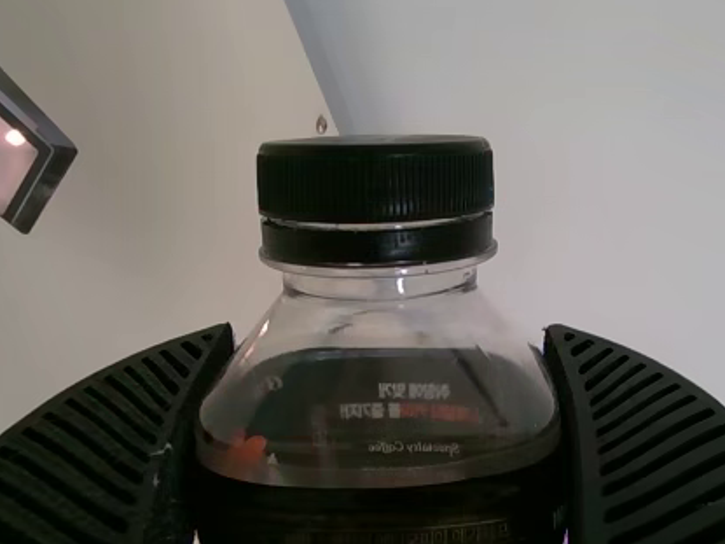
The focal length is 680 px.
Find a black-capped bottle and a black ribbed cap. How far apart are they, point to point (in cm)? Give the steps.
Black-capped bottle: at (378, 495), depth: about 8.9 cm
Black ribbed cap: at (320, 181), depth: about 9.7 cm
Offset across the image: about 4.3 cm
Depth offset = 9.7 - 8.9 = 0.8 cm
Total distance = sqrt(offset across the image^2 + depth offset^2) = sqrt(4.3^2 + 0.8^2) = 4.4 cm
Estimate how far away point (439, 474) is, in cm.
9.0
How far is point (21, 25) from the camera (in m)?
0.303
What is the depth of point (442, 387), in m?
0.097
